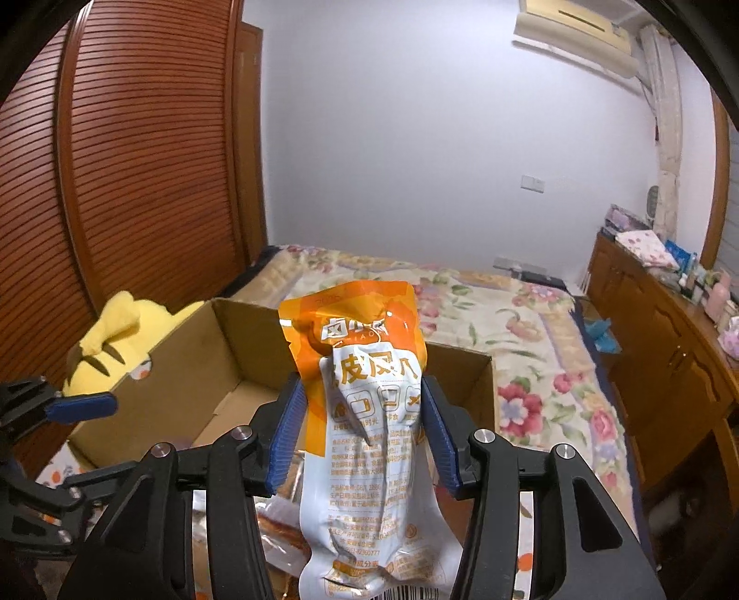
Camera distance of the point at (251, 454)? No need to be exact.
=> Roughly 7 centimeters from the viewpoint.
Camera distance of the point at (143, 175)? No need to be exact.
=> Roughly 61 centimeters from the viewpoint.
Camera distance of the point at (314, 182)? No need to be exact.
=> Roughly 193 centimeters from the viewpoint.
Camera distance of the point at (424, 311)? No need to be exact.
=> Roughly 101 centimeters from the viewpoint.
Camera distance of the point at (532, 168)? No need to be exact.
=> Roughly 144 centimeters from the viewpoint.
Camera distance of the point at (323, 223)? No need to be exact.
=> Roughly 209 centimeters from the viewpoint.
